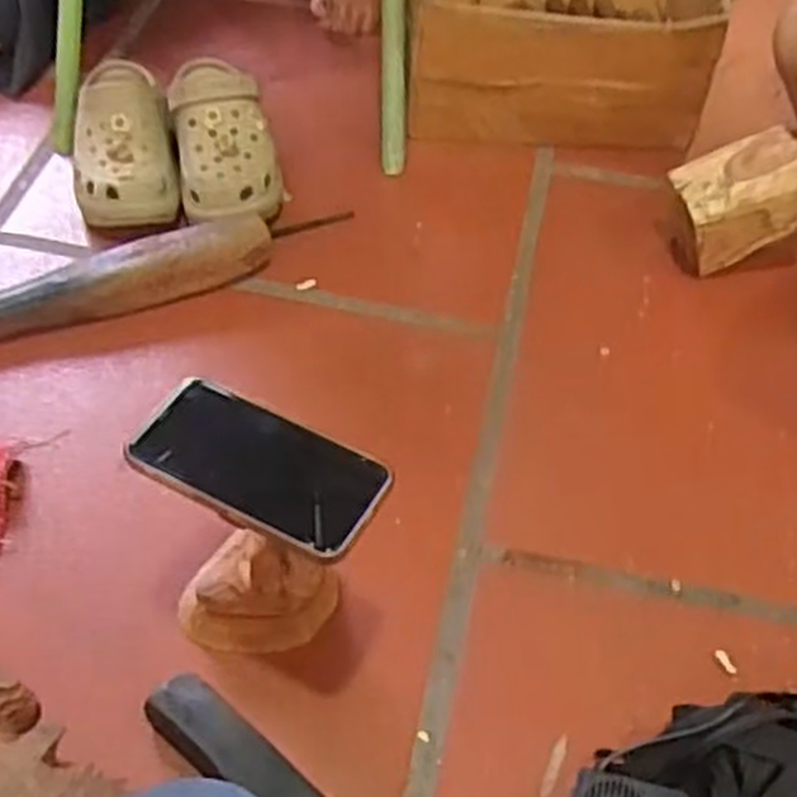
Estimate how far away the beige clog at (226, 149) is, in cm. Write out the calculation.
Endpoints: (213, 57), (235, 216)
Physical size ≈ 16.1 cm
Apparent size = √((235 − 213)² + (216 − 57)²) = 161 px
Focal length ≈ 1010 px
Distance = focal length × physical size / apparent size = 1010 × 16.1 / 161 = 101.0 cm
